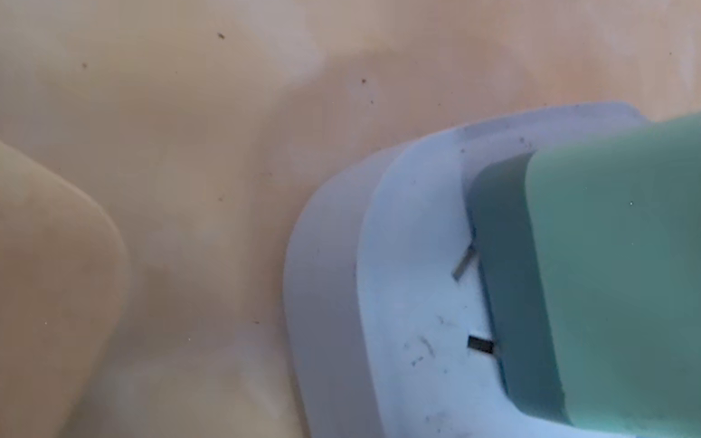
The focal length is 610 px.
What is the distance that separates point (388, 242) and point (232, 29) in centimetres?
5.0

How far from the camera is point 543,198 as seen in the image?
0.09m

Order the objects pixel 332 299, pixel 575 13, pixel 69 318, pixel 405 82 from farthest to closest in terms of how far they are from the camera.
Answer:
1. pixel 575 13
2. pixel 405 82
3. pixel 332 299
4. pixel 69 318

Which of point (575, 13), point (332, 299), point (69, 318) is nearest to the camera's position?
point (69, 318)

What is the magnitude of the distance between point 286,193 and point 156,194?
24 mm

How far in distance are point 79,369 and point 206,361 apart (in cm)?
3.7

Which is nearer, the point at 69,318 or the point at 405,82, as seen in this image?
the point at 69,318

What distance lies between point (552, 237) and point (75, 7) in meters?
0.08

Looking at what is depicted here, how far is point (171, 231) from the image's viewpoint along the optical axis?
0.11m

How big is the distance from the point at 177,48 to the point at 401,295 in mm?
56

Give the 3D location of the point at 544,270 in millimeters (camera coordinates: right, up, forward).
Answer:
(29, -7, 87)

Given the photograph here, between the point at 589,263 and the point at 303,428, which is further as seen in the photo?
the point at 303,428

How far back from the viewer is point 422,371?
0.09m

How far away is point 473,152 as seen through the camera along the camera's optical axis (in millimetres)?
105

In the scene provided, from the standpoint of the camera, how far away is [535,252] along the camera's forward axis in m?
0.09

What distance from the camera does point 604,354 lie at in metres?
0.08

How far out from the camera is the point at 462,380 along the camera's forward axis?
96 mm

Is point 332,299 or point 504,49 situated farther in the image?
point 504,49

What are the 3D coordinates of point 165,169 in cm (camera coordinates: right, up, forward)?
(-3.0, 0.7, 10.8)

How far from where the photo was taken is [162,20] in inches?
4.39

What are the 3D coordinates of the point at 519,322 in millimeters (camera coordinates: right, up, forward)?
(27, -16, 94)

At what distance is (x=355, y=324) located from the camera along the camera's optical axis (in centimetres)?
9.1
